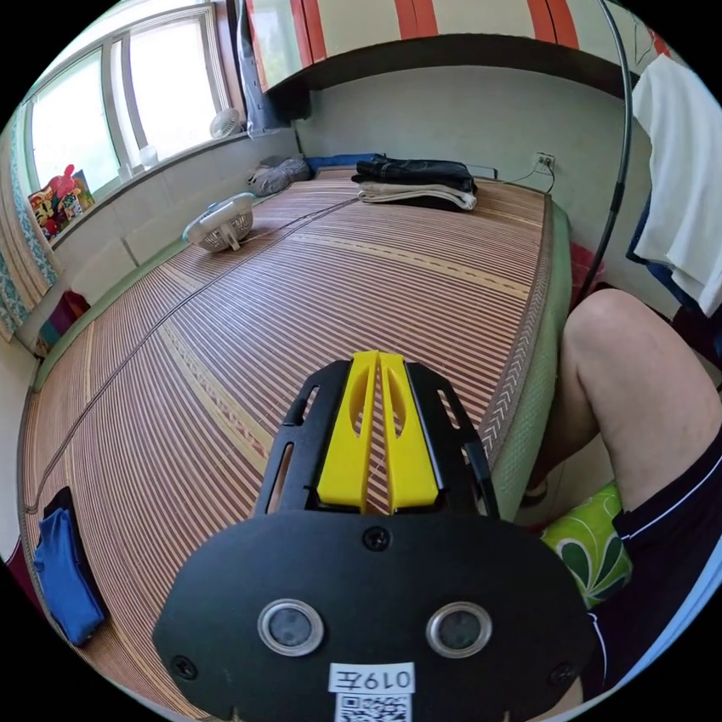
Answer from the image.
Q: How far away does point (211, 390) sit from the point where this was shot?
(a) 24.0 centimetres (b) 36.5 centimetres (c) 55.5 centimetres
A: (b)
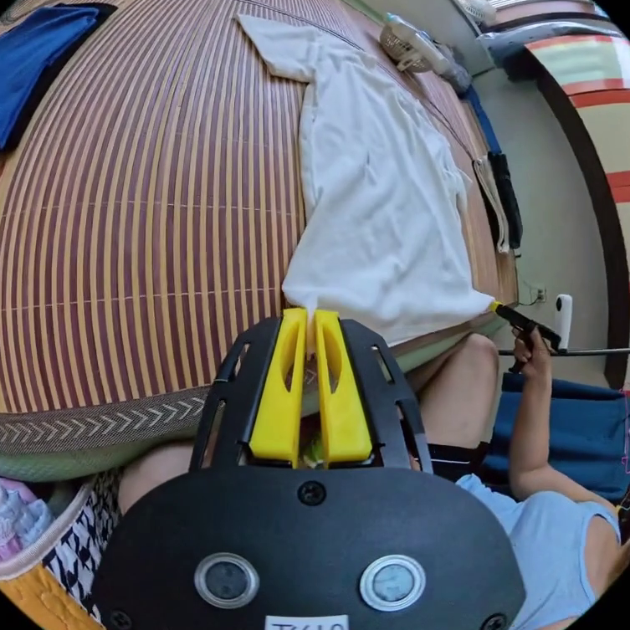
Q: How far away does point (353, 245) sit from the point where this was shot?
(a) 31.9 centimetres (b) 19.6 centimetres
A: (a)
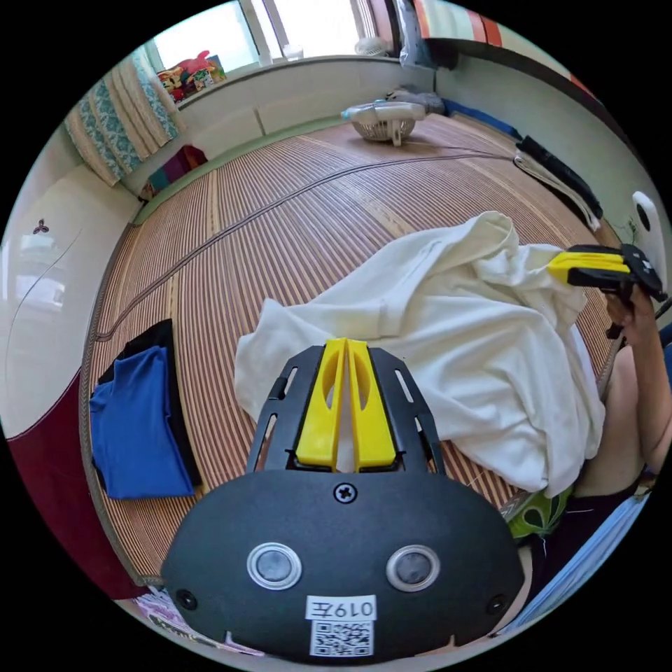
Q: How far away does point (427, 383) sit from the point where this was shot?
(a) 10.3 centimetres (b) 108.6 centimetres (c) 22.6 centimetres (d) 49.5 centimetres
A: (c)
